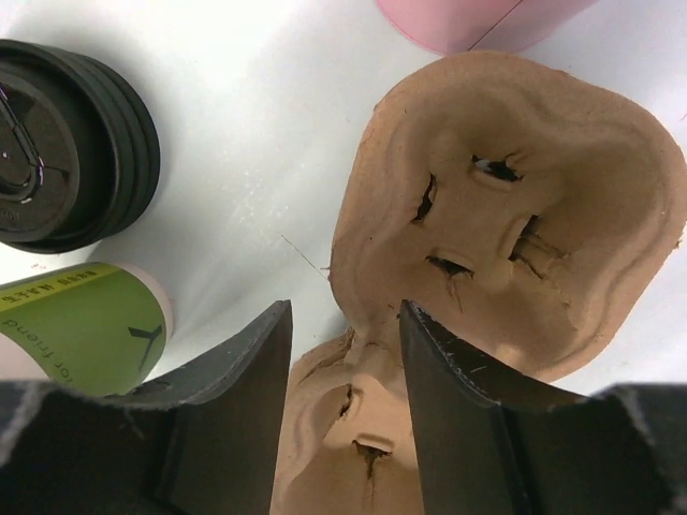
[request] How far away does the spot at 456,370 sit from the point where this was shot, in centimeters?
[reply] The camera is 8.3 cm from the spot at 456,370.
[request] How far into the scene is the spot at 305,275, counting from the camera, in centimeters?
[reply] Around 21.6 cm.
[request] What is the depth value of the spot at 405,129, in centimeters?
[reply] I'd say 13.4 cm.
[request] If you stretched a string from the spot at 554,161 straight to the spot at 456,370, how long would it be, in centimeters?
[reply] Looks like 9.8 cm.
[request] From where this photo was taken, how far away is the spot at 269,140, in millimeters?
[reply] I'd say 203 mm.
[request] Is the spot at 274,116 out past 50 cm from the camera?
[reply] No.
